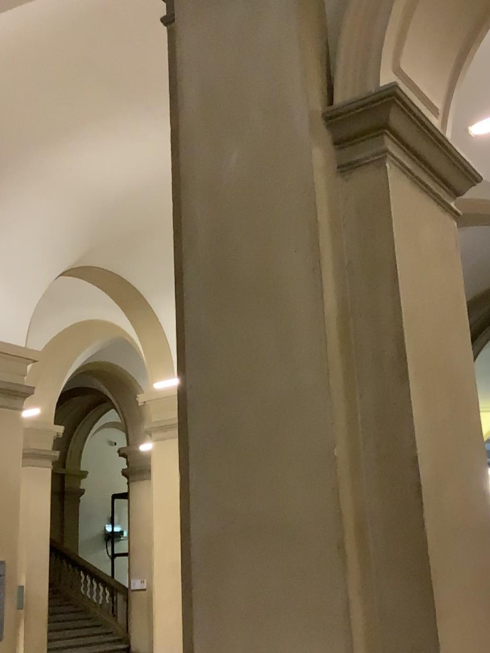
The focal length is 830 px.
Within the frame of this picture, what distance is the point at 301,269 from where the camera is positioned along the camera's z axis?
2.58 meters

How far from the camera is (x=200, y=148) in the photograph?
2.94 metres

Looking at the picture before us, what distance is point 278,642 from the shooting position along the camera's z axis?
234 cm

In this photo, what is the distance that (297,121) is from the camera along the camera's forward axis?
275cm

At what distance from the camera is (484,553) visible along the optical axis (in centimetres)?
263

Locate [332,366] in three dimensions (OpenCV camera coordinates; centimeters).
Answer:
(26, 12, 246)

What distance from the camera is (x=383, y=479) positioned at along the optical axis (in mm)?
2466

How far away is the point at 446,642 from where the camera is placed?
7.67 feet

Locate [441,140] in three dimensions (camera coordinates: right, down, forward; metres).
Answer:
(0.75, -0.71, 3.17)

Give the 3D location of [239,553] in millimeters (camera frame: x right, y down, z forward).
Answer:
(-16, 684, 2486)

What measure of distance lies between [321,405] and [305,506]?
0.30m

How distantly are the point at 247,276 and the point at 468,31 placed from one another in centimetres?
144

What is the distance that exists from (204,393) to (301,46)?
123cm

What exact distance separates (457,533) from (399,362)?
552 mm

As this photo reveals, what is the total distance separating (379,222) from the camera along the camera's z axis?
265 cm

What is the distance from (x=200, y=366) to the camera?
273 cm
